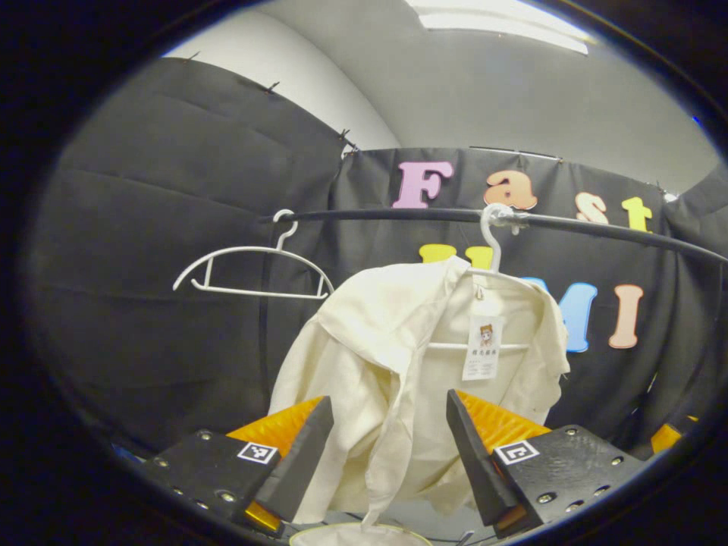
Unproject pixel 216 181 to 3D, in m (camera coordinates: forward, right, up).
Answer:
(0.718, -0.556, 0.381)

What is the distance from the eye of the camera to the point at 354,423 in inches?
6.56

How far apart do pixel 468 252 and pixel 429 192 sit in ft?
1.347

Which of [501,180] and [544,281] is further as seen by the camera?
[501,180]

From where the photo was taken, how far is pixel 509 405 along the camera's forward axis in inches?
10.00

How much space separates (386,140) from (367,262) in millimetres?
2250

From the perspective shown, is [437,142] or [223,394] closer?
[223,394]

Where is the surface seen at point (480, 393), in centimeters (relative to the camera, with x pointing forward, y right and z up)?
(29.0, 17.0, -20.6)

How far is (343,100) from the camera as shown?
63.83 inches

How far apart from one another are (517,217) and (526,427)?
26.5 cm

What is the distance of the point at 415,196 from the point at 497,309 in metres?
1.004

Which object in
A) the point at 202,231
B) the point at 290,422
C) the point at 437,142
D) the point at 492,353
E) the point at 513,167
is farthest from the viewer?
the point at 437,142

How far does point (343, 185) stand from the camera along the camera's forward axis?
1295mm

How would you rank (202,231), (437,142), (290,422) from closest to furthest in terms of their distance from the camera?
(290,422) → (202,231) → (437,142)

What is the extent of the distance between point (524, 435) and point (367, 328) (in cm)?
14.7

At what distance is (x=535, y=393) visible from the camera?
0.235 m

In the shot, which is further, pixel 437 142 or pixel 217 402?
pixel 437 142

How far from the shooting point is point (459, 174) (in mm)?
1079

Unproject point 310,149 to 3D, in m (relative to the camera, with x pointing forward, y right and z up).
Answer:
(1.114, -0.300, 0.739)

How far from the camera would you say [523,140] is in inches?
79.41

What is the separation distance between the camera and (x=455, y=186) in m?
1.078

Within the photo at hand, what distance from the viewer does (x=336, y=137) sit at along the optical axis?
1.277 metres

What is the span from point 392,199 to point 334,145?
0.557 metres
